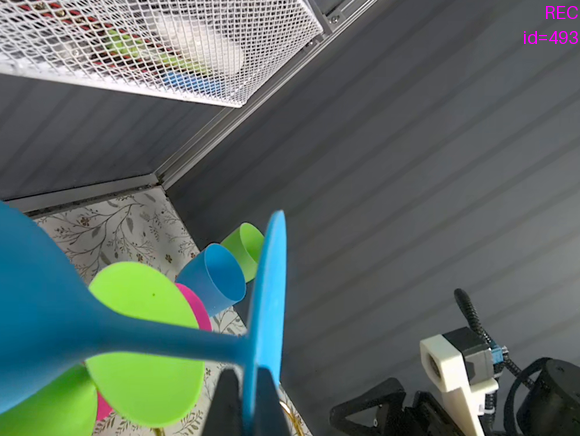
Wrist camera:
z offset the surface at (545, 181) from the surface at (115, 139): 11.9 cm.
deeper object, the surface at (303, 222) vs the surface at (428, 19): The surface at (303, 222).
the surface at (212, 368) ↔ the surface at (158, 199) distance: 32.3 cm.
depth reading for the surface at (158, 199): 79.2 cm.
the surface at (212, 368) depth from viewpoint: 68.6 cm.
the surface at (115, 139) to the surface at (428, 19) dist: 57.3 cm.
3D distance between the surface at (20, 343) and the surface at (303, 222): 72.7 cm.
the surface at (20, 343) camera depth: 10.3 cm.
